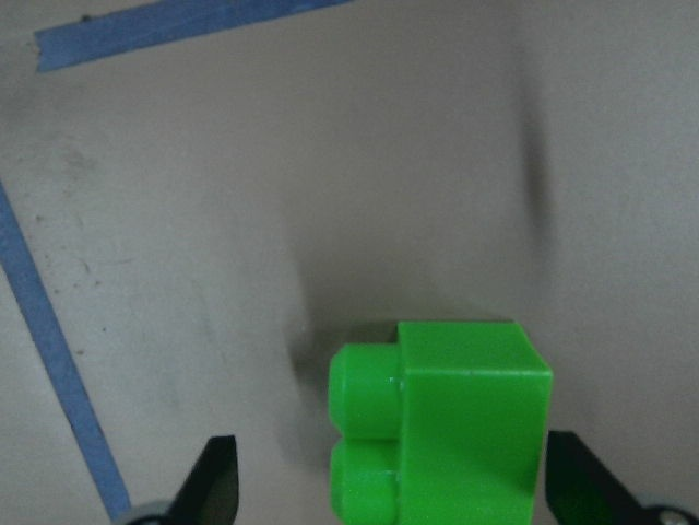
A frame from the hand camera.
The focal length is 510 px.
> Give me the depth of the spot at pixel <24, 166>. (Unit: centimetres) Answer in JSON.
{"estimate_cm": 14.6}
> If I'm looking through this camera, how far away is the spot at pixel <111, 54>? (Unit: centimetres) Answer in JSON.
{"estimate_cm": 13.6}
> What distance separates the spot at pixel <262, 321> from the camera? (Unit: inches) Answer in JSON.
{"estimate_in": 6.3}
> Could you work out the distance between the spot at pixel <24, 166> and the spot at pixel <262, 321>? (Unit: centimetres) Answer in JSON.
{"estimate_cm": 8.2}
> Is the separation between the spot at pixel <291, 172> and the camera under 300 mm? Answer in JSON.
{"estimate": true}
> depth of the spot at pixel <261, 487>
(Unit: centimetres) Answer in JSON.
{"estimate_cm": 18.0}
